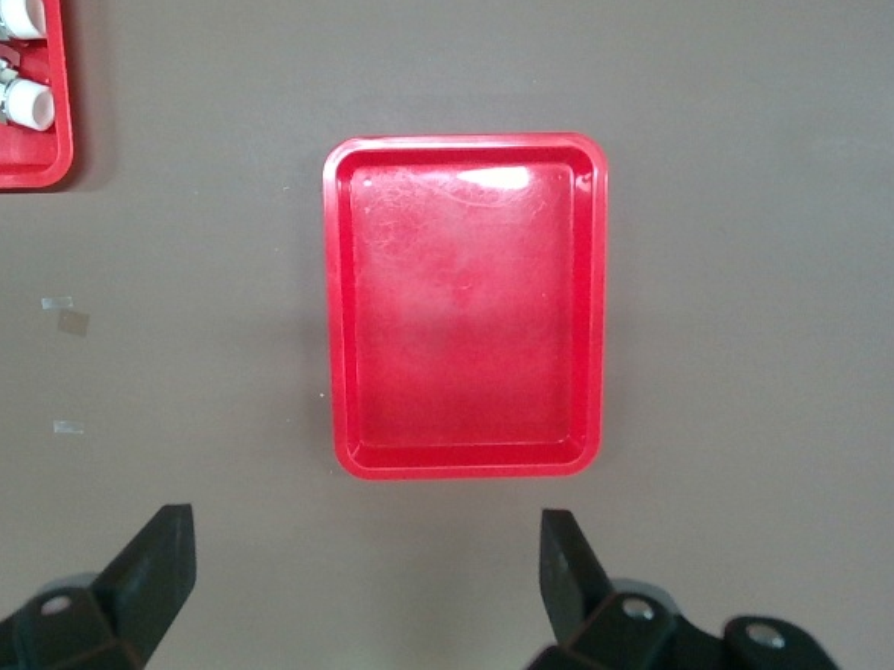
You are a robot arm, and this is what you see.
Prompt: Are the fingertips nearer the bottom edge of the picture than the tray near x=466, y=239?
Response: yes

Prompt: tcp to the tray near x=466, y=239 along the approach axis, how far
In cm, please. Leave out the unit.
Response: 42.8

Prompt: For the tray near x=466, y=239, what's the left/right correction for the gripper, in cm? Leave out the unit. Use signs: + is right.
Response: +6.9

